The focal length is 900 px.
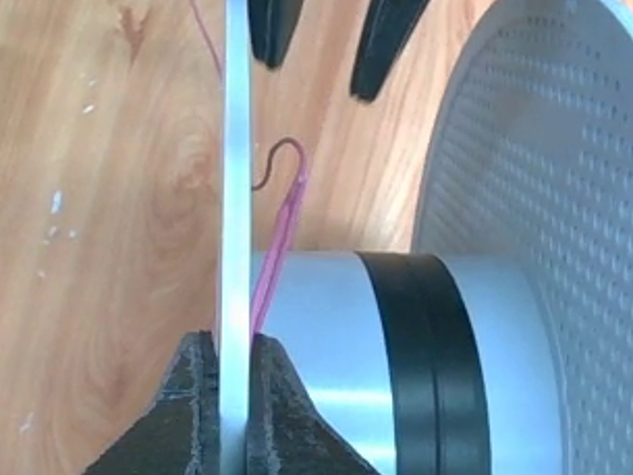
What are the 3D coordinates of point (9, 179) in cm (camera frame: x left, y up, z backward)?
(11.3, 2.1, -32.1)

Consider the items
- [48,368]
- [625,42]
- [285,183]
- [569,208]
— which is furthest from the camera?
[285,183]

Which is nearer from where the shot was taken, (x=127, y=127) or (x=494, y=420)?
(x=494, y=420)

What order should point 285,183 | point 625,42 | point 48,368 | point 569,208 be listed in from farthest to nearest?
point 285,183
point 48,368
point 569,208
point 625,42

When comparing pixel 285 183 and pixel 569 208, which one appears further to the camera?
pixel 285 183

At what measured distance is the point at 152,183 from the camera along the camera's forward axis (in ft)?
1.065

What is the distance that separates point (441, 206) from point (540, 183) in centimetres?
5.8

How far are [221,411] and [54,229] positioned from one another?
227 millimetres

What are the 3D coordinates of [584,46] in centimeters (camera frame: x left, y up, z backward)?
(-4.6, 3.3, -16.1)

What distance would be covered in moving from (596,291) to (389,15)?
0.210 ft

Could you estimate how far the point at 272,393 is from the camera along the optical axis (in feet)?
0.380

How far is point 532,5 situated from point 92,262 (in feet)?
0.619

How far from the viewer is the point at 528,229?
0.605 ft

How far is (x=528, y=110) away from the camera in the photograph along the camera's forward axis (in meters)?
0.186

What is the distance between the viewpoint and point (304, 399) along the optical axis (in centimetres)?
11.5

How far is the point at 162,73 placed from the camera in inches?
13.28

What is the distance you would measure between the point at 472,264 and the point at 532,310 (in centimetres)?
1.9

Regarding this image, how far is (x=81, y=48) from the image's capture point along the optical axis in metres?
0.338

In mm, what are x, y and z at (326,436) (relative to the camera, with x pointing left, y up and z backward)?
(-1, -22, -101)

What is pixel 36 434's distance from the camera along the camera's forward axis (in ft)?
0.971

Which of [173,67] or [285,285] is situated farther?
[173,67]

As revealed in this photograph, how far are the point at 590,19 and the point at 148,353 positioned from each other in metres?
0.198

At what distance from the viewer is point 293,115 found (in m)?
0.336
